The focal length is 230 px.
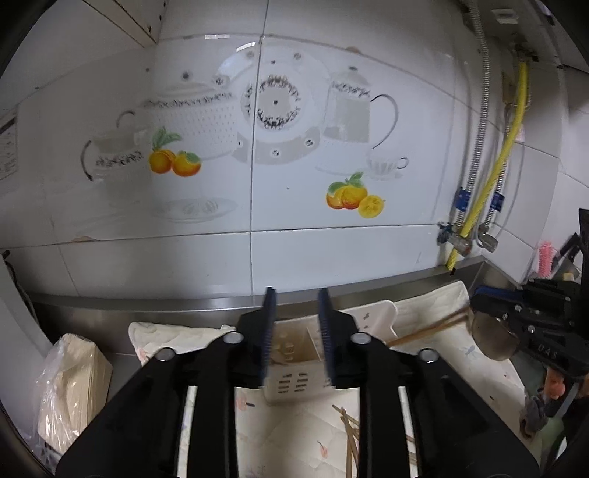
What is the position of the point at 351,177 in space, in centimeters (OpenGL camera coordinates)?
(7.4, 8.2, -29.4)

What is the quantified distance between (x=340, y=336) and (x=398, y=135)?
30.4 cm

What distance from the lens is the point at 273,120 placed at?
0.233 m

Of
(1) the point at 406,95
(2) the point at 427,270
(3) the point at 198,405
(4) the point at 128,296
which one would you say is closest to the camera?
(3) the point at 198,405

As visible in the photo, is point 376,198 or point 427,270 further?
point 427,270

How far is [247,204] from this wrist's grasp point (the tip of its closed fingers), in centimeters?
17.3

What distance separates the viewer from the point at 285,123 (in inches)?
9.39

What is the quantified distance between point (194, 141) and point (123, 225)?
0.145 meters

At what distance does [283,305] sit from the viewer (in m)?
0.332

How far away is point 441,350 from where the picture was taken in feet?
1.191

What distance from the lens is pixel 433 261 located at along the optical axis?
44.1 centimetres

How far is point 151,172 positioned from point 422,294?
1.781ft

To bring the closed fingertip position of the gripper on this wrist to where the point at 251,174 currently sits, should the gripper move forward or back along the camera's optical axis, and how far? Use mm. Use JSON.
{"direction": "forward", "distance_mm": 126}

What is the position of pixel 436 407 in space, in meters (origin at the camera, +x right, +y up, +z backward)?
(0.039, -0.047, -0.041)

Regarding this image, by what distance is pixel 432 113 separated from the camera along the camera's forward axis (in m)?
0.275

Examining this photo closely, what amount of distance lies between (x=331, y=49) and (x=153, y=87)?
0.214 metres

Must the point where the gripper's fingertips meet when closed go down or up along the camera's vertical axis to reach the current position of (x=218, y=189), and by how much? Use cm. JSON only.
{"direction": "up", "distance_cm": 9.3}

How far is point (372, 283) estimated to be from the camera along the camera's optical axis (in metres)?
0.392

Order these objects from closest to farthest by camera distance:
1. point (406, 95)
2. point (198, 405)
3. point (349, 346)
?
point (198, 405) → point (349, 346) → point (406, 95)

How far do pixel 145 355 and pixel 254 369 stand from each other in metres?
0.345

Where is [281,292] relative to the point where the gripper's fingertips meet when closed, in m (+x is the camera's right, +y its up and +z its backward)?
(-0.023, -0.052, -0.225)

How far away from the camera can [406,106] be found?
26.1 cm

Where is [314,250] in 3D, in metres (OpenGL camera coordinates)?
(0.027, -0.019, -0.335)

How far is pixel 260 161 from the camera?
0.253 meters

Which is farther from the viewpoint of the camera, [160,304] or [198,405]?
[160,304]

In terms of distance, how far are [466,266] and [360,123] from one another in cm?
47.4
